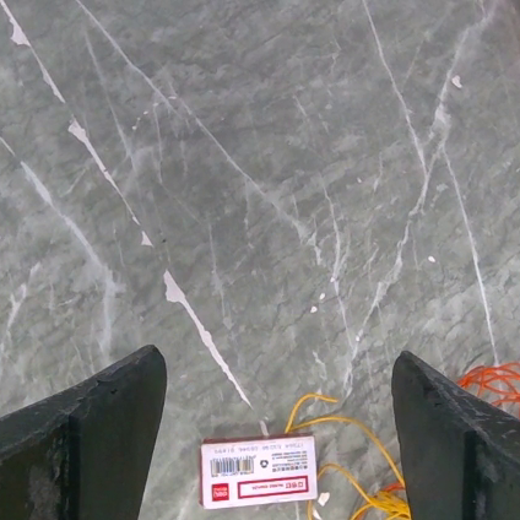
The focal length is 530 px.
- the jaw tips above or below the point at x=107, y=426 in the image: Above
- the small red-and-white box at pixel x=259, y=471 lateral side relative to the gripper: Left
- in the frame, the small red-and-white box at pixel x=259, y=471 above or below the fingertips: Below
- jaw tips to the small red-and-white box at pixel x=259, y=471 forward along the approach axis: 38 millimeters
